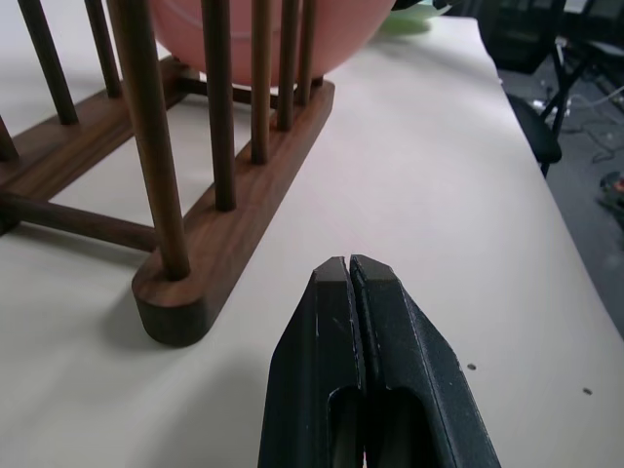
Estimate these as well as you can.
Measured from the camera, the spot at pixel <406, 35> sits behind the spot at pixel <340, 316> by 39.7 centimetres.
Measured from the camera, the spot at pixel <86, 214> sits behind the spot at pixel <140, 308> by 3.0 centimetres.
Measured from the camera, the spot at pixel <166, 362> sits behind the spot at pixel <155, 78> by 3.3 centimetres.
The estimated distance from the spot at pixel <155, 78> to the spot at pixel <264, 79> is 7.4 centimetres.
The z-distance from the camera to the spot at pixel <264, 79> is 14.8 centimetres.
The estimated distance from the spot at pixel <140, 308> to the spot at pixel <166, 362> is 1.8 centimetres.
